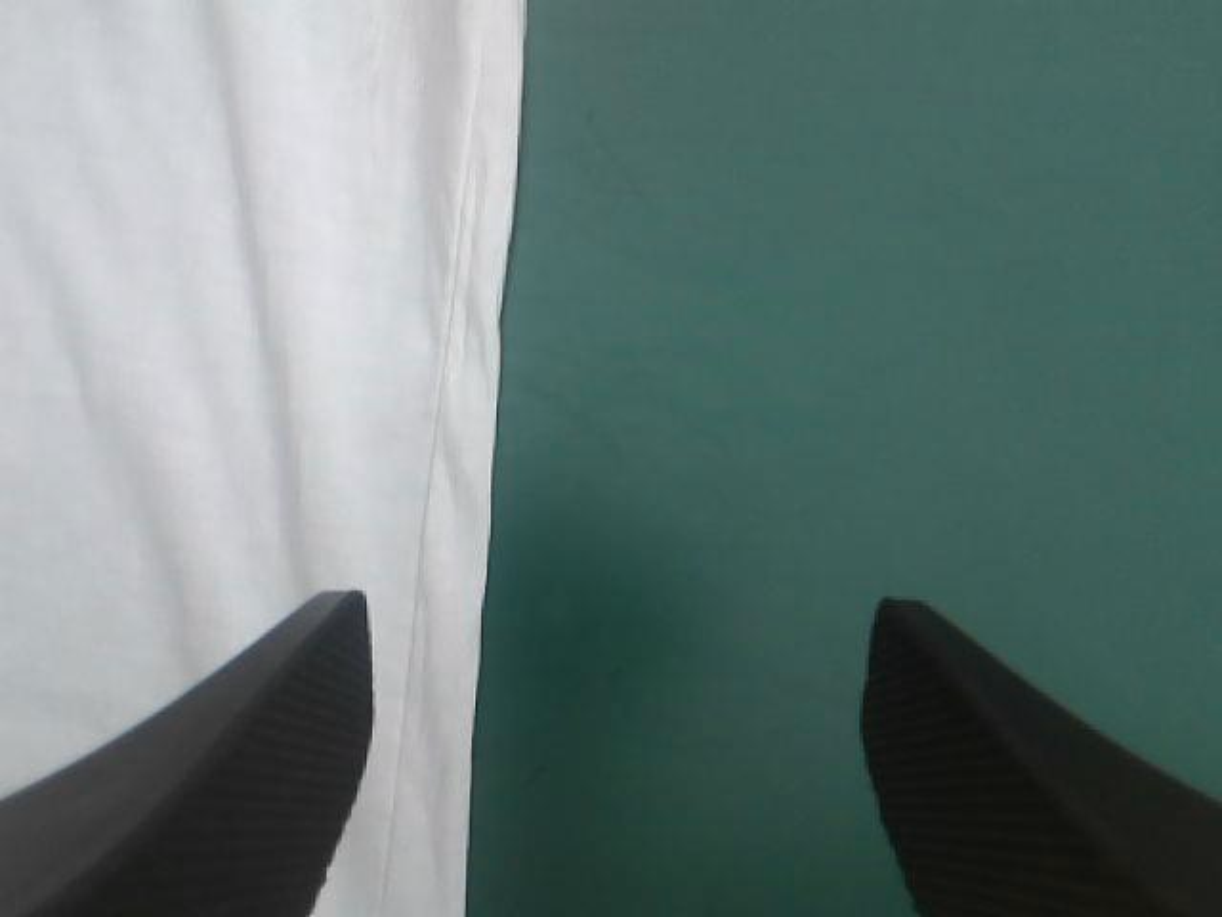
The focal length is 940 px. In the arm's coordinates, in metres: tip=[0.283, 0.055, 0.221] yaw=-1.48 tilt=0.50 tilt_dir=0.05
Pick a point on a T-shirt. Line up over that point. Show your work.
T-shirt: at (231, 383)
Spot straight below the gripper: (597, 596)
Gap right in the picture: about -0.102 m
Gap up in the picture: about 0.056 m
Picture right, in the arm's axes = (cos(yaw), sin(yaw)) = (cos(-1.48), sin(-1.48)) = (0.091, -0.996)
Picture up, in the arm's axes = (-sin(yaw), cos(yaw)) = (0.996, 0.091)
Move = gap right * picture right + gap up * picture up = -0.102 * (0.091, -0.996) + 0.056 * (0.996, 0.091) = (0.046, 0.107) m
New position = tip + move = (0.283, 0.055) + (0.046, 0.107) = (0.329, 0.162) m
Length of the move = sqrt(0.046^2 + 0.107^2) = 0.116 m
Lined up already (within 0.02 m)? 0.116 >= 0.02, so no
